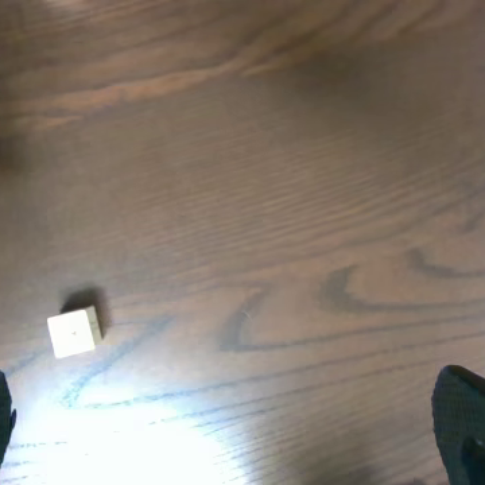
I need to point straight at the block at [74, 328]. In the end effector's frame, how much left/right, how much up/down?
Left by 10.7 cm, down by 12.5 cm.
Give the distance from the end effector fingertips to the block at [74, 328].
About 25.8 cm.
